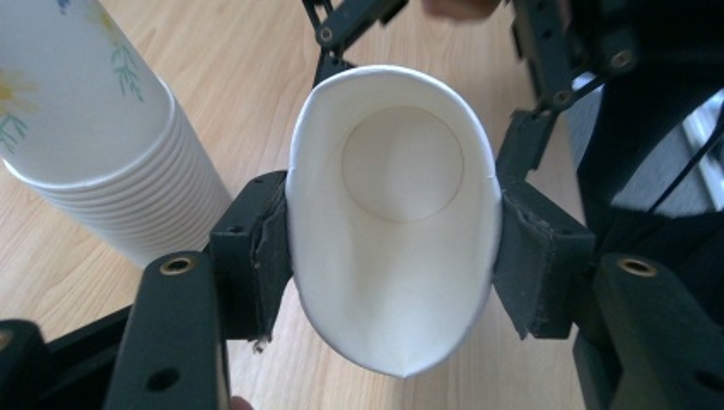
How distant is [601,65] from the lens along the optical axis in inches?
5.51

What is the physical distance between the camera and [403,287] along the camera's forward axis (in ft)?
0.410

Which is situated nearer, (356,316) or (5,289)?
(356,316)

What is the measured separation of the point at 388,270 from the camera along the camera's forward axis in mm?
132

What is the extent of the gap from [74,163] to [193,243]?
0.273ft

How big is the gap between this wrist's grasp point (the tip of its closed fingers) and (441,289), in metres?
0.030

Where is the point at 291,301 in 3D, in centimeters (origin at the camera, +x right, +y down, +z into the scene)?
(-4.3, 5.8, 22.2)

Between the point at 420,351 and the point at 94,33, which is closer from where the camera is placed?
the point at 420,351

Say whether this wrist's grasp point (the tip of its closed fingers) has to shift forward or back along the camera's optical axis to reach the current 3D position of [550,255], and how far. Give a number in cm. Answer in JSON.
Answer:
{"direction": "back", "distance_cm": 3.4}

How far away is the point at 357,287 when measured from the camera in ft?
0.398

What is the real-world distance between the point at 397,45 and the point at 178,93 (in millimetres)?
199

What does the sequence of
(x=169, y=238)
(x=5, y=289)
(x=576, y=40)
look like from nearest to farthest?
(x=576, y=40)
(x=169, y=238)
(x=5, y=289)

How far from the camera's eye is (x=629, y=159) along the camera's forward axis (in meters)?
0.402

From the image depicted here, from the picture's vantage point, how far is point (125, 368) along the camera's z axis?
0.053 m

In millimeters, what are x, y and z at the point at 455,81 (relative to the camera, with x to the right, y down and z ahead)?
(81, -108, 321)

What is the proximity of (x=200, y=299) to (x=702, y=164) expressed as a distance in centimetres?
139.8

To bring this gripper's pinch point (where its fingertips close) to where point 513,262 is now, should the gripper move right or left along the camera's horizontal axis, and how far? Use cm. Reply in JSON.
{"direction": "right", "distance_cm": 2.8}

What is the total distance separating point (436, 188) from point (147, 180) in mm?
125

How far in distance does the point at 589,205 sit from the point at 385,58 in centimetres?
24.3

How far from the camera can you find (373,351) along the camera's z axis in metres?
0.101

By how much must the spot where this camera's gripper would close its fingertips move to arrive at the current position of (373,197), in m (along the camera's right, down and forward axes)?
(-0.006, -0.005, 0.036)

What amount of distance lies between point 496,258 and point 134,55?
6.08 inches

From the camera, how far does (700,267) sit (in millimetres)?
269

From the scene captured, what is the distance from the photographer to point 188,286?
0.069m

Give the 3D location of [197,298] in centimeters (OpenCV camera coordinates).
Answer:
(-3.0, 1.7, 6.7)

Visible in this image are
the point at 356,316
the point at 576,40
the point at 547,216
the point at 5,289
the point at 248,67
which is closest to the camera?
the point at 547,216
